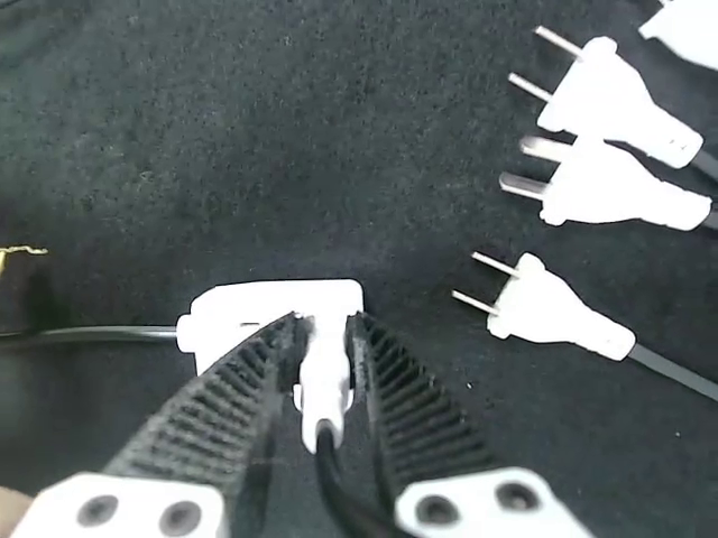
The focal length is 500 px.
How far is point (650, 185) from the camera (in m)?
0.137
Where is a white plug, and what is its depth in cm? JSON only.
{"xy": [536, 308], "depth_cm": 14.6}
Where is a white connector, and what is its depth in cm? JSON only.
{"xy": [599, 184], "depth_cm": 13.7}
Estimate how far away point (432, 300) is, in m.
0.151
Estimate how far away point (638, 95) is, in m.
0.132
